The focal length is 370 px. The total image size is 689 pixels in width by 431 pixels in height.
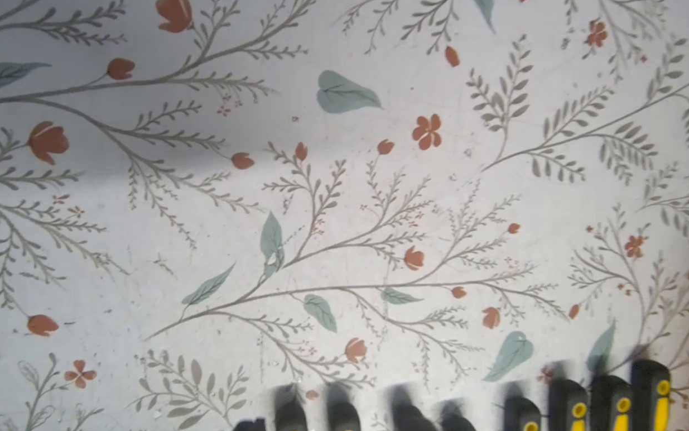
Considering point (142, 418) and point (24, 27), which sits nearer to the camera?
point (24, 27)

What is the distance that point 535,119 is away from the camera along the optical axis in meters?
0.200

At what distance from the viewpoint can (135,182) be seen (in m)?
0.159

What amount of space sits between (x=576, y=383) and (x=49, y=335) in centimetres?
26.0

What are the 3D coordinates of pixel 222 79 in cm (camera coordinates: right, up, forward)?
(-5.4, 5.6, 16.4)

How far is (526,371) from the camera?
0.210m

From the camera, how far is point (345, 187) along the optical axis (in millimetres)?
180

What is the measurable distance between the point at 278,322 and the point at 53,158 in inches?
4.59

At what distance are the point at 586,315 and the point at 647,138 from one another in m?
0.097

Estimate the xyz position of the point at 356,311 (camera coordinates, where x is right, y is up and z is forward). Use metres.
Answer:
(0.005, -0.045, 0.186)

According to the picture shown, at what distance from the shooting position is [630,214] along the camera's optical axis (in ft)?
0.713

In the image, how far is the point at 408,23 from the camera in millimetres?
181

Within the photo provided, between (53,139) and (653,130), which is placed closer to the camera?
(53,139)

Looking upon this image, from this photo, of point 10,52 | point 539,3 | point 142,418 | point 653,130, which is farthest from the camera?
point 653,130

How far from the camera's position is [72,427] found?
16.0cm

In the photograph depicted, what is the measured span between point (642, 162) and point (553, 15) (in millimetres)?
91

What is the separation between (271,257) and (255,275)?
0.43 inches

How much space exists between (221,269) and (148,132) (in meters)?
0.064

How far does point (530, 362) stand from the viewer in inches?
8.28

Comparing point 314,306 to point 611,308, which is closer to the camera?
point 314,306

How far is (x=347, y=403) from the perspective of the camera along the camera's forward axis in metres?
0.183

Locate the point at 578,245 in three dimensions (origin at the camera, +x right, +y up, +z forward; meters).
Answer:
(0.127, -0.016, 0.211)

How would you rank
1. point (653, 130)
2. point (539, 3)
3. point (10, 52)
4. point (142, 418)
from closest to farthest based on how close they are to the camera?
1. point (10, 52)
2. point (142, 418)
3. point (539, 3)
4. point (653, 130)
